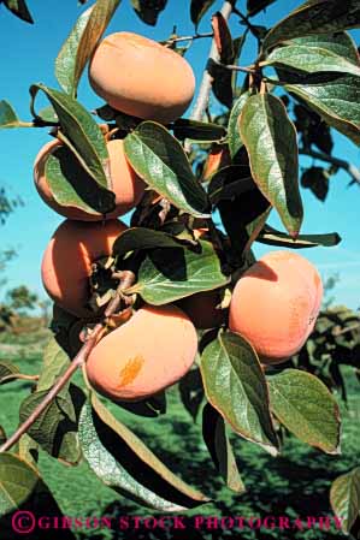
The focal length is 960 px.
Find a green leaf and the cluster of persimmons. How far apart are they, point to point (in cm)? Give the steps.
Green leaf: at (273, 155), depth ~ 60.6 cm
Cluster of persimmons: at (92, 238), depth ~ 65.1 cm
Offset across the image ~ 12.9 cm
Depth offset = 65.1 - 60.6 = 4.5 cm
Straight-line distance = sqrt(offset across the image**2 + depth offset**2) = sqrt(12.9**2 + 4.5**2) = 13.7 cm
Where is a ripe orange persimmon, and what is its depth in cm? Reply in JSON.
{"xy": [277, 304], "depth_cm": 63.7}
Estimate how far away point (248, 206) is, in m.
0.658
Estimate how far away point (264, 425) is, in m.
0.603
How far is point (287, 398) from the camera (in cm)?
65.9
